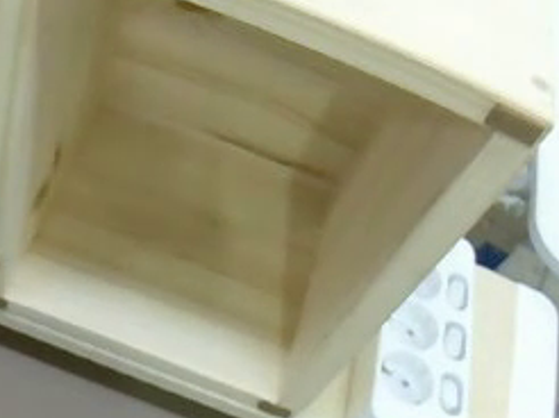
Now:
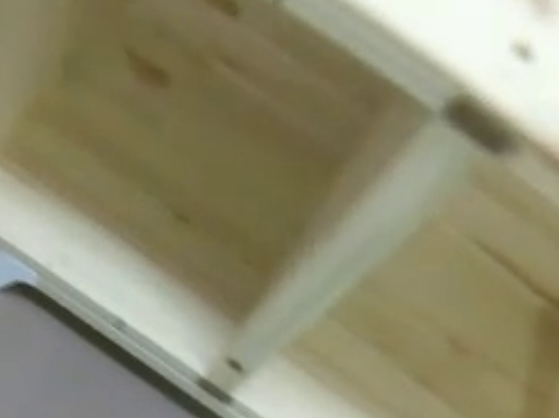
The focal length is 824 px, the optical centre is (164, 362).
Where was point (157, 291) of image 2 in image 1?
out of view
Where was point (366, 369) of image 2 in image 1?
[125, 254]
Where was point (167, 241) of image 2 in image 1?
out of view
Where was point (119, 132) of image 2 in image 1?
out of view
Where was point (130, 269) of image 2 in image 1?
out of view
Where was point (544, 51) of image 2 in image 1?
out of view
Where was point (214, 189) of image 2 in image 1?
out of view
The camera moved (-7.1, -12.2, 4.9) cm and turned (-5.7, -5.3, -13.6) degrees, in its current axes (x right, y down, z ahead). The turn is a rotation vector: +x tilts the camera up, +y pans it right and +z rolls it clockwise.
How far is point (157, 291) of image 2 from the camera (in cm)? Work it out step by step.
Same point in image 1: out of view, so can't triangulate
Depth by eye ≈ 45.4 cm
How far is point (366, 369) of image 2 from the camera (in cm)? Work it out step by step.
Same point in image 1: (125, 254)
Lens distortion: small
With the camera's turn undone = (125, 254) rotated by (5.7, 5.3, 13.6) degrees = (237, 173)
Disparity in y = 173 − 369 = -196 px
Pixels from centre = 173 − 362 = -189 px
Depth = (focal length × move down − pixels from centre × move ahead) / disparity = (824 × (-12.2) − (-189) × 4.9) / (-196) = (-10052.8 − (-926.1)) / (-196) = -9126.7 / (-196) = 46.6 cm
